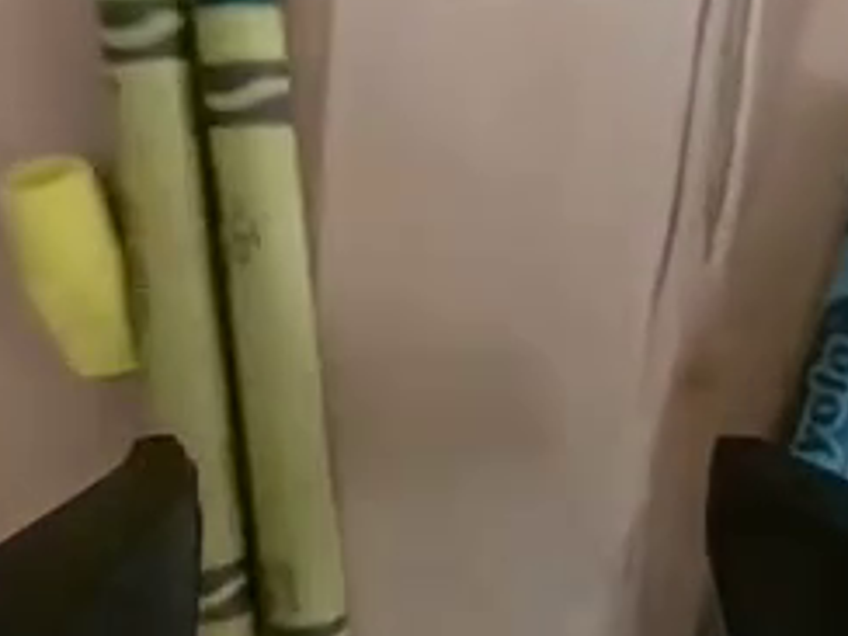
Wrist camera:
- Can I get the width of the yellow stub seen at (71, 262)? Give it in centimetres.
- I'd estimate 1 centimetre.
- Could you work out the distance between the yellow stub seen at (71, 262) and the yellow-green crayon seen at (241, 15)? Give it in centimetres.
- About 3 centimetres, straight-line.
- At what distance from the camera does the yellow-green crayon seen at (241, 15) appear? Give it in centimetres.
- I'd estimate 11 centimetres.
